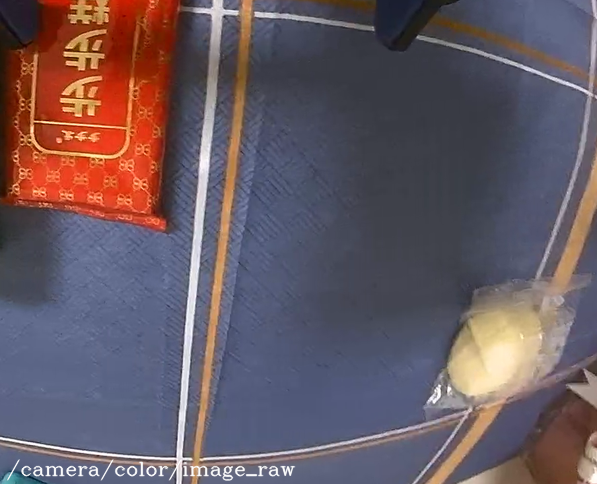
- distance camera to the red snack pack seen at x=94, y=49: 8.8 cm
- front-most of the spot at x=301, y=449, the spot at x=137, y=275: the spot at x=137, y=275
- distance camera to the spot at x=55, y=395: 14.6 cm
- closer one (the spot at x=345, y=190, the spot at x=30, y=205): the spot at x=30, y=205
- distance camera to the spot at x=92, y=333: 13.5 cm
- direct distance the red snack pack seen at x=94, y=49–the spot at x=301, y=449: 21.0 cm
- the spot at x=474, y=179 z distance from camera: 15.2 cm
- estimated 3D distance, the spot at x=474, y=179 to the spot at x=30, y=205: 16.1 cm
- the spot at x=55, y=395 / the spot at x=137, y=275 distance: 7.8 cm
